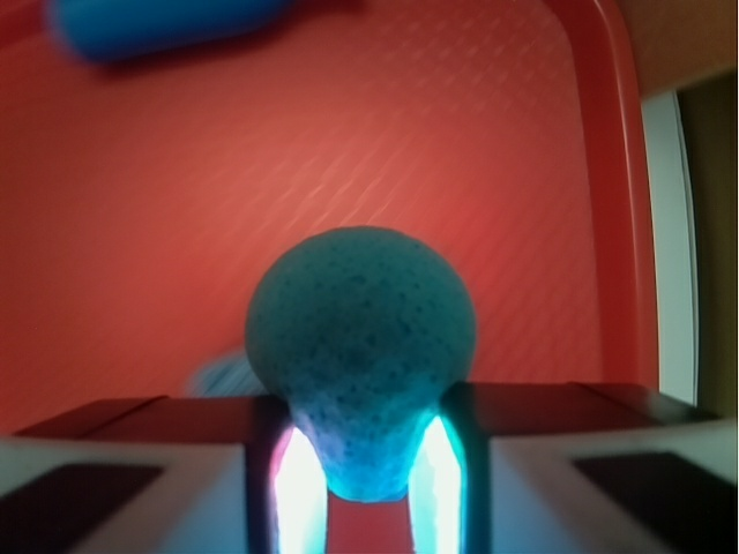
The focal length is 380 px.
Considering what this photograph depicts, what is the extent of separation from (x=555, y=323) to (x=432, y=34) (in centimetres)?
14.3

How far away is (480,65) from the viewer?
16.4 centimetres

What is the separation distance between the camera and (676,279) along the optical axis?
0.599 ft

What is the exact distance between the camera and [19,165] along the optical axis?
0.149 meters

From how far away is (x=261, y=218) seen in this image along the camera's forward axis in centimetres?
16.0

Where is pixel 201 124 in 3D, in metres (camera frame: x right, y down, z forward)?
(-0.062, -0.065, 0.154)

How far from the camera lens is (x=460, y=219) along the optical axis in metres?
0.168

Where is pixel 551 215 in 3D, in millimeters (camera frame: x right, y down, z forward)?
(92, -31, 171)

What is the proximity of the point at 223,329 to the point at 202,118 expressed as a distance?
0.289 ft

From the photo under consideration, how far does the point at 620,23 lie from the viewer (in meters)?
0.152

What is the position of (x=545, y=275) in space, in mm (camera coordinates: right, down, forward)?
(90, -3, 173)

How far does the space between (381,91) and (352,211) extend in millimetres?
53

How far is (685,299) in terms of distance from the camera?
0.184 meters

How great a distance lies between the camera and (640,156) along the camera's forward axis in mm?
157

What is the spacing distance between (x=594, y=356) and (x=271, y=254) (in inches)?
6.25

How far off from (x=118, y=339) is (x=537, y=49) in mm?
226

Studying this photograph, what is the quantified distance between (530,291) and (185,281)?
15.3 cm

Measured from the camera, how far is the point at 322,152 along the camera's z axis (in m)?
0.161
